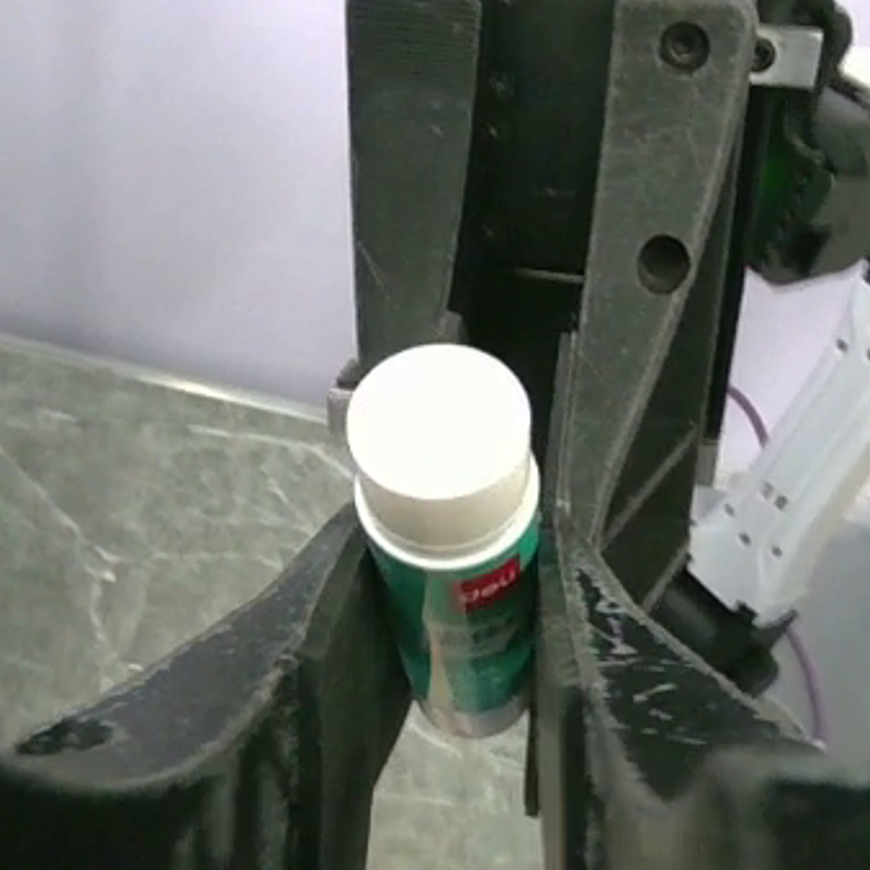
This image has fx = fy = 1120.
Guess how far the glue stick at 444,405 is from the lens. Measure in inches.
About 4.2 inches.

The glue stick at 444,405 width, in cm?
Close to 1.7 centimetres.

